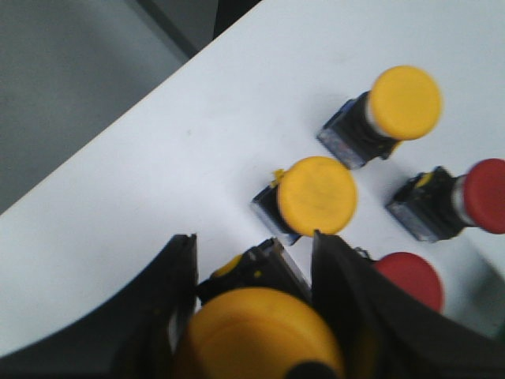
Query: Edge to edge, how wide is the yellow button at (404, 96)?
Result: Approx. 3.6 cm
